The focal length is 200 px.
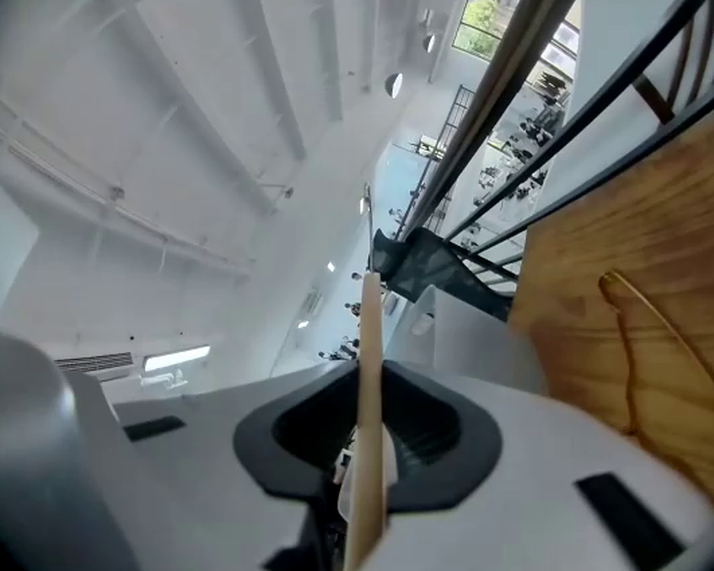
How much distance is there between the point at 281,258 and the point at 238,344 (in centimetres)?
199.1

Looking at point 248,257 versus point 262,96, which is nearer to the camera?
point 262,96

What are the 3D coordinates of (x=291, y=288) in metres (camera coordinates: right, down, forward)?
(-1.317, 0.067, 3.987)

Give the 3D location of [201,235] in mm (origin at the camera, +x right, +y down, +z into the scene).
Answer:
(-2238, -649, 2461)

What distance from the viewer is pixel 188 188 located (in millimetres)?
1961

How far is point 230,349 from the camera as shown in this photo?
384.3 cm

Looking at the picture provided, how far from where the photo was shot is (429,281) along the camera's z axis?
94.1 centimetres

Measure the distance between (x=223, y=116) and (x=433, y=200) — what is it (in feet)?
9.764

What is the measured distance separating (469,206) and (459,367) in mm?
5178

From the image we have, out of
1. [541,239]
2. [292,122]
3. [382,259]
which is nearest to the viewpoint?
[541,239]

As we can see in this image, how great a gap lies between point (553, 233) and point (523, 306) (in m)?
0.189

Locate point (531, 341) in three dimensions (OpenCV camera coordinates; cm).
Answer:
(34.1, 12.2, 31.9)

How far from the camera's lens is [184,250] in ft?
6.976

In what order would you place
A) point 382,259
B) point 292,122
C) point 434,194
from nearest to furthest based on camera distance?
point 434,194 < point 382,259 < point 292,122

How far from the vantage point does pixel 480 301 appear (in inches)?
30.78

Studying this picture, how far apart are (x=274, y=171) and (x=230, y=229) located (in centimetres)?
146.5

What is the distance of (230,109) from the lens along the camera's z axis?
73.19 inches

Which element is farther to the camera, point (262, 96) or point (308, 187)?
point (308, 187)

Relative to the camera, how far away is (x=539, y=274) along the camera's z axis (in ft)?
1.171

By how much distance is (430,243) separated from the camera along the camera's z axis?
77.6cm

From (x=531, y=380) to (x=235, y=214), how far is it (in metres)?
3.803

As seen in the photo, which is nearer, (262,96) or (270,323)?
(262,96)

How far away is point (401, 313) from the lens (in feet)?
5.603
